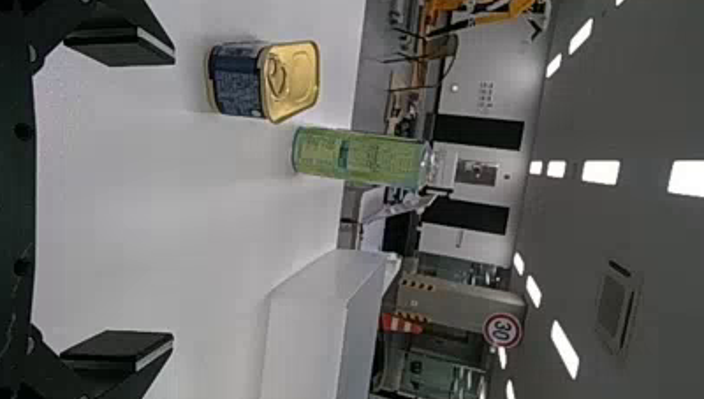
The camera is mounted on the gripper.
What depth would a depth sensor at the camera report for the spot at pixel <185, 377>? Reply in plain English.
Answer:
Relative to the camera, the spot at pixel <185, 377> sits at a depth of 0.30 m.
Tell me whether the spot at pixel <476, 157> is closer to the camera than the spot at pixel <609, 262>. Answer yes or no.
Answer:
no
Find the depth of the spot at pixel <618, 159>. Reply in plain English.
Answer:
The spot at pixel <618, 159> lies at roughly 4.41 m from the camera.
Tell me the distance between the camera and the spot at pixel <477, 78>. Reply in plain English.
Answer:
The z-distance from the camera to the spot at pixel <477, 78> is 7.92 m.
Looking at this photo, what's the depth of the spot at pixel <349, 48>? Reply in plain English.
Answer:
Seen from the camera, the spot at pixel <349, 48> lies at a depth of 0.57 m.
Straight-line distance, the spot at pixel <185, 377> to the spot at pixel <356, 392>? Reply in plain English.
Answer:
A string stretched from the spot at pixel <185, 377> to the spot at pixel <356, 392> would measure 0.46 m.
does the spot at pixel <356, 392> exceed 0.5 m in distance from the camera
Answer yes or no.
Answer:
yes
